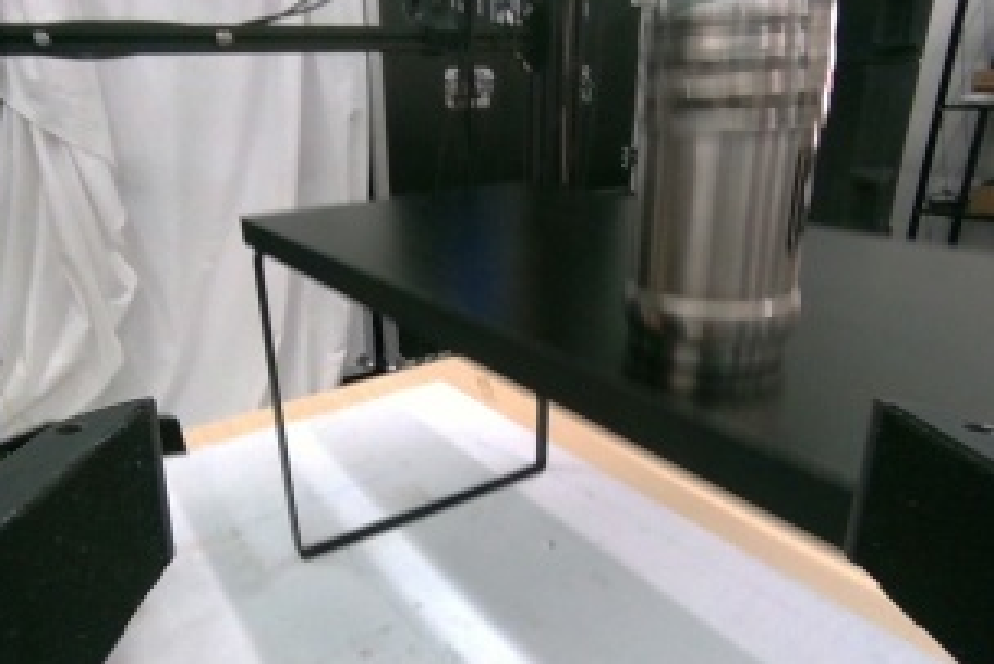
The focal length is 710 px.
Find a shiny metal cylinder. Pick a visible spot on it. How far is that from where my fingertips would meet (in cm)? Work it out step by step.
Where the fingertips would meet: at (500, 422), depth ≈ 11.2 cm
Shiny metal cylinder: at (737, 53), depth ≈ 14.4 cm
Forward = object depth − fingertip depth = 14.4 − 11.2 = 3.2 cm
Right of the fingertips ≈ 5.1 cm
Down from the fingertips ≈ -7.3 cm
Distance = √(forward² + right² + down²) = √(3.2² + 5.1² + (-7.3)²) = 9.5 cm
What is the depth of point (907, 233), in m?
2.873
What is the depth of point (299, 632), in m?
0.399
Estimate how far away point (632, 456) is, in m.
0.570
